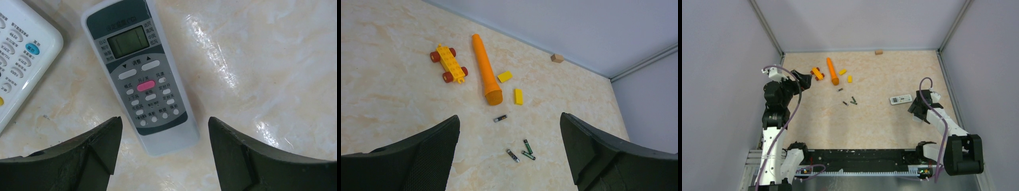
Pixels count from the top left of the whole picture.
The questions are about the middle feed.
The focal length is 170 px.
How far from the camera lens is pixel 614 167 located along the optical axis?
0.239ft

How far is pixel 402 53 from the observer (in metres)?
0.418

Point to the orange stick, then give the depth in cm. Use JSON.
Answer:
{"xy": [486, 77], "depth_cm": 47.9}

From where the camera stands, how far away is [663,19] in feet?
2.115

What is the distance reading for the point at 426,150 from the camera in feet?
0.292

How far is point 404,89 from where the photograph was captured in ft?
1.268

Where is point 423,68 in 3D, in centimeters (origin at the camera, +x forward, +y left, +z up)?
(42.8, 22.4, 6.6)

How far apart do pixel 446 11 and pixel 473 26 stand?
0.093m

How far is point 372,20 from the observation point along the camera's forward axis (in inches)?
16.27

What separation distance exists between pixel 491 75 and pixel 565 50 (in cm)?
44.3

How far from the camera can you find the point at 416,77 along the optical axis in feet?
1.350

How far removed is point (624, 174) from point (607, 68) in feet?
3.230

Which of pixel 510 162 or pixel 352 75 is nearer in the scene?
pixel 352 75

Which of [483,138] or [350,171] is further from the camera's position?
[483,138]

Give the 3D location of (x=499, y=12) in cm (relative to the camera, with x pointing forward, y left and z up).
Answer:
(59.3, 4.3, 28.7)

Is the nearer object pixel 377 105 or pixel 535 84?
pixel 377 105

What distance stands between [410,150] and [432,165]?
0.085 feet

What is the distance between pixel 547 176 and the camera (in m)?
0.488
